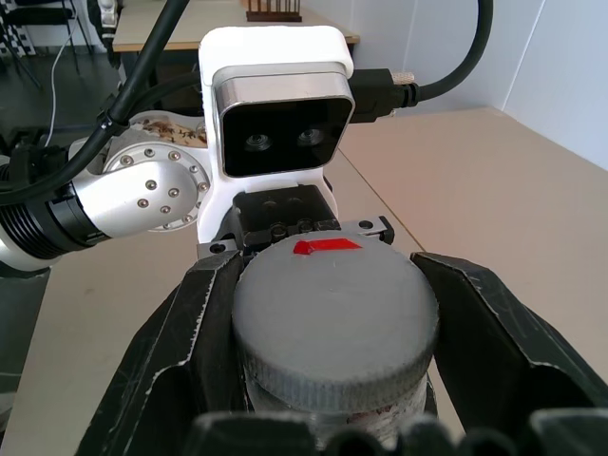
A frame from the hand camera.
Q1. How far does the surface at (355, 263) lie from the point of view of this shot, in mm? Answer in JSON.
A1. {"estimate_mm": 94}

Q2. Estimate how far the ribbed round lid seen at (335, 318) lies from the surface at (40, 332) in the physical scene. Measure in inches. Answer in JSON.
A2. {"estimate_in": 13.6}

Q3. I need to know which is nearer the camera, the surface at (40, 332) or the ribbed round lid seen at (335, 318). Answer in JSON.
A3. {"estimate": "ribbed round lid seen at (335, 318)"}

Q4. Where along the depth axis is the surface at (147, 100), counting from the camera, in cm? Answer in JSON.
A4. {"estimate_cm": 14.6}

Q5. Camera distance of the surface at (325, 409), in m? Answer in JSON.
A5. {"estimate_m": 0.069}

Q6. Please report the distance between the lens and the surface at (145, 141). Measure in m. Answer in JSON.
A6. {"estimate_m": 0.179}

